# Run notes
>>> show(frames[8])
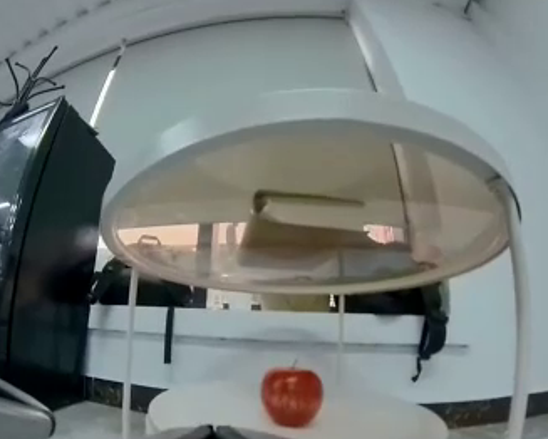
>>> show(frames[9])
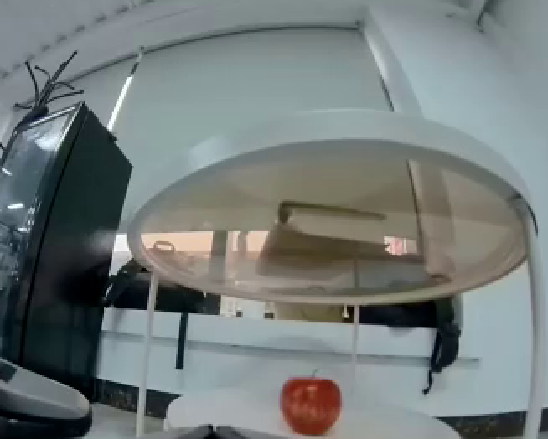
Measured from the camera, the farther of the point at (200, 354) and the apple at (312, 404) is the point at (200, 354).
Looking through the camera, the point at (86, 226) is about 0.768 m away.
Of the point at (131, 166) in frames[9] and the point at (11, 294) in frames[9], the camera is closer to the point at (11, 294) in frames[9].
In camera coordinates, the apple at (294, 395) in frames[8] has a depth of 0.245 m.
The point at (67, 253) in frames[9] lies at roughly 0.661 m from the camera.
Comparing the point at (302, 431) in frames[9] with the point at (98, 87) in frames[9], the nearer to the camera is the point at (302, 431) in frames[9].
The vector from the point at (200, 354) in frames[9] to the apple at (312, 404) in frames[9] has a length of 0.627 m.
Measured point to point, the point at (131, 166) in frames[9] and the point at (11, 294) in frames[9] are 0.790 m apart.
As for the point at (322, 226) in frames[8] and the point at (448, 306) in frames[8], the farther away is the point at (448, 306) in frames[8].
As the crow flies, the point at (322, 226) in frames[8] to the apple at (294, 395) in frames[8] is 0.220 m.
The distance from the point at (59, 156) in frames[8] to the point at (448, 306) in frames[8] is 1.431 m.
